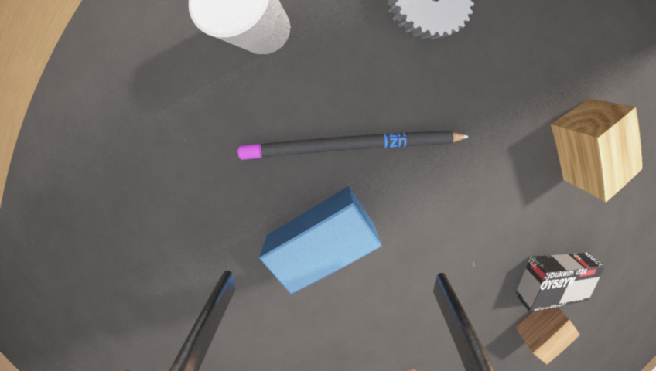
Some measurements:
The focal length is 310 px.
Q1. teleop check: sideways distance from claw to the point at (318, 219)? Tell me briefly.
A1. 0.009 meters left.

Q2. Which way, and how far, should the hand shift sideways to be centered on the pen? Tell me briefly.
A2. Best guess: 0.007 meters right.

Q3. In end-effector terms, how much left/right and up/down until the tool tip points at the cylinder? Tell me briefly.
A3. It needs 0.031 meters left and 0.103 meters up.

Q4. How far are the gripper fingertips from the block @ (599, 146)? Tell me briefly.
A4. roughly 0.171 meters

Q5. Find the left/right offset of the block @ (319, 241) relative to the tips of the gripper. Tell me briefly.
A5. It comes to 0.008 meters left.

Q6. Please find the distance between the block @ (547, 332) and the gripper's fingertips. Tell me briefly.
A6. It measures 0.224 meters.

